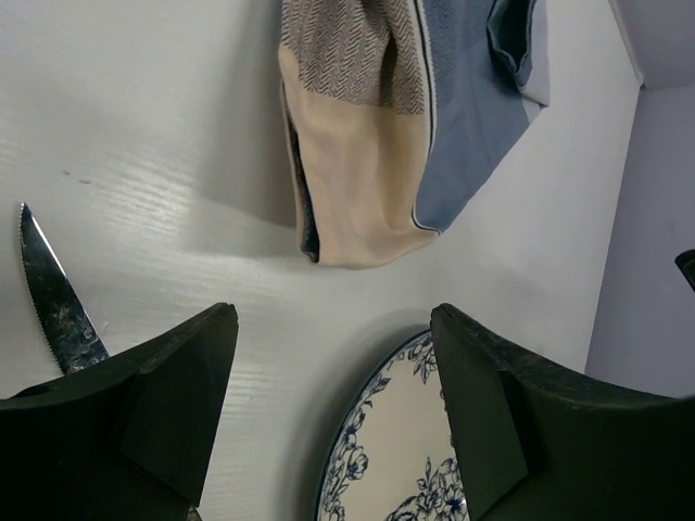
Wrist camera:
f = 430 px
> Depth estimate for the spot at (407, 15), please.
Around 21.8 centimeters.
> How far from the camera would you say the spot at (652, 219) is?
Somewhere near 71.5 centimeters.
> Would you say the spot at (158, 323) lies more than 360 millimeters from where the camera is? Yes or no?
no
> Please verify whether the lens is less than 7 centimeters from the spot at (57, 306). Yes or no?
no
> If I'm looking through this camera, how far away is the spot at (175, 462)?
It's about 10.1 centimeters away.
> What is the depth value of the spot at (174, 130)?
Estimated at 18.6 centimeters.
